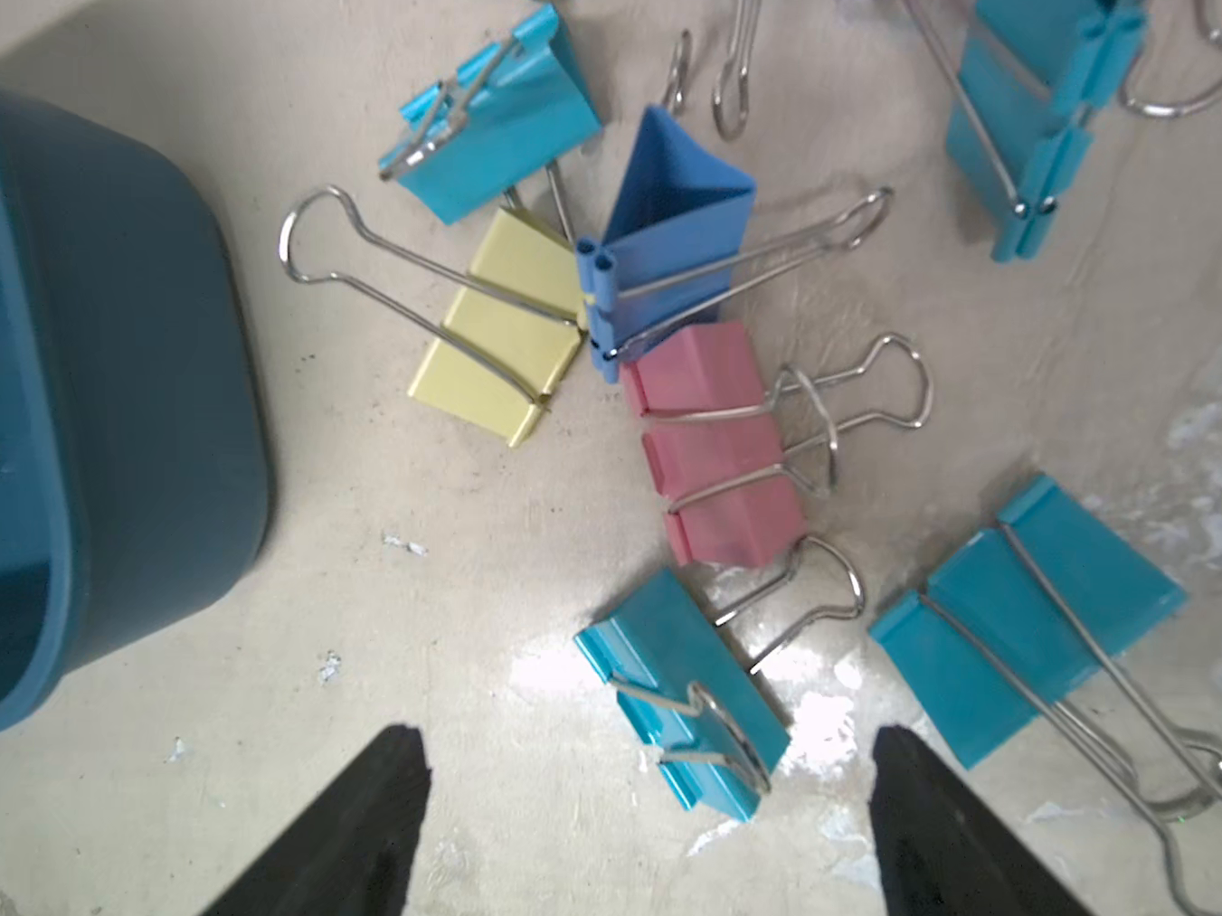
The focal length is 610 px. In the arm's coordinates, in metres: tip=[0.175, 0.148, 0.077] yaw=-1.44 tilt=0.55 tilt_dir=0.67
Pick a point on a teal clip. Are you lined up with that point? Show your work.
Teal clip: pixel (682, 693)
Where the gripper would land: (720, 640)
Error right in the image ≈ -0.007 m
Error up in the image ≈ -0.008 m
Image right, in the arm's axes = (cos(yaw), sin(yaw)) = (cos(-1.44), sin(-1.44)) = (0.130, -0.991)
Image up, in the arm's axes = (-sin(yaw), cos(yaw)) = (0.991, 0.130)
Move = error right × image right + error up × image up = -0.007 × (0.130, -0.991) + (-0.008) × (0.991, 0.130) = (-0.009, 0.006) m
Target = tip + move = (0.175, 0.148) + (-0.009, 0.006) = (0.166, 0.154) m
Length of the move = √((-0.009)² + 0.006²) = 0.011 m
Lined up (within 0.02 m)? 0.011 < 0.02, so yes
